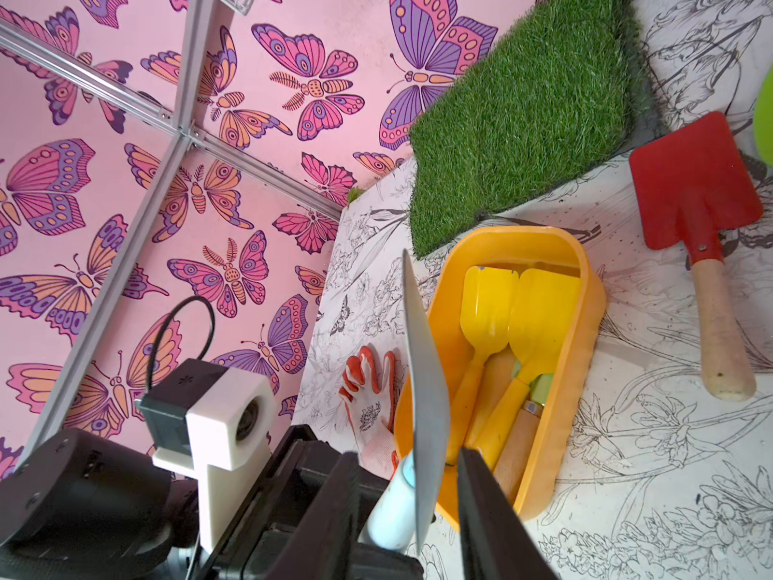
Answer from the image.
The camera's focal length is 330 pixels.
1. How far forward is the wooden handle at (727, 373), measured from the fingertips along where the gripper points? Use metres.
The wooden handle at (727, 373) is 0.080 m ahead.
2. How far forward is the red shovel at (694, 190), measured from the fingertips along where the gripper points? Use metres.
The red shovel at (694, 190) is 0.193 m ahead.
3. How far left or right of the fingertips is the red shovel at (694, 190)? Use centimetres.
Best guess: 21.8 cm right.
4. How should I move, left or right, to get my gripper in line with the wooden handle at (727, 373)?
That's right.
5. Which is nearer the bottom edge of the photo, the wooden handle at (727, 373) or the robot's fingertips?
The robot's fingertips are nearer the bottom of the photo than the wooden handle at (727, 373).
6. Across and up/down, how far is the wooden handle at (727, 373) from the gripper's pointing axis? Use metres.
You'd move 0.176 m right and 0.034 m down.
